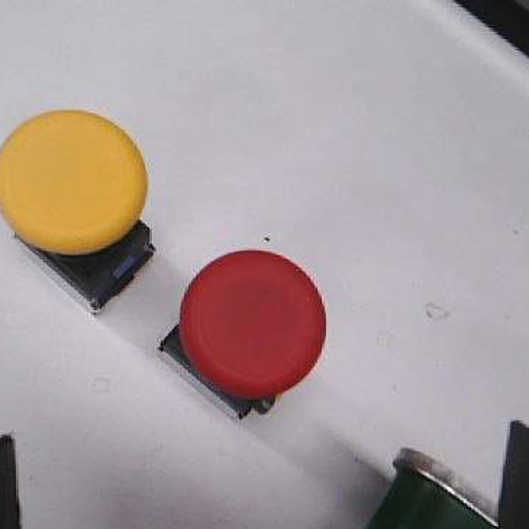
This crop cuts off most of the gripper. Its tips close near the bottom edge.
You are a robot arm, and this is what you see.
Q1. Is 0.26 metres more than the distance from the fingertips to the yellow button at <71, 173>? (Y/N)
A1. Y

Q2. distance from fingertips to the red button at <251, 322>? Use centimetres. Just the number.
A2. 7

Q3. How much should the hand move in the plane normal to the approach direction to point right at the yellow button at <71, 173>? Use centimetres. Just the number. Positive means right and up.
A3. -5, 4

